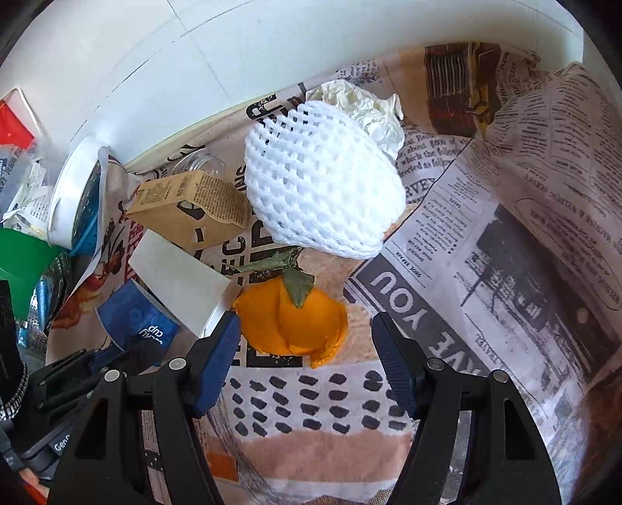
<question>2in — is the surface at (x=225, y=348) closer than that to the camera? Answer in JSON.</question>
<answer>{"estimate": false}</answer>
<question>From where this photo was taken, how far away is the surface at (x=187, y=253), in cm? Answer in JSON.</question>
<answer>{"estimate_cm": 18.6}</answer>
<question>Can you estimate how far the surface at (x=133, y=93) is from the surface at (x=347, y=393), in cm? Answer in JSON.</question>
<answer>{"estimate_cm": 39.9}</answer>
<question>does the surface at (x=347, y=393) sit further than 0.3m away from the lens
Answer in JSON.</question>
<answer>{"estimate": false}</answer>
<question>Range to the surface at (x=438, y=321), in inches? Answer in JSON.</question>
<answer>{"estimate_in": 4.9}</answer>
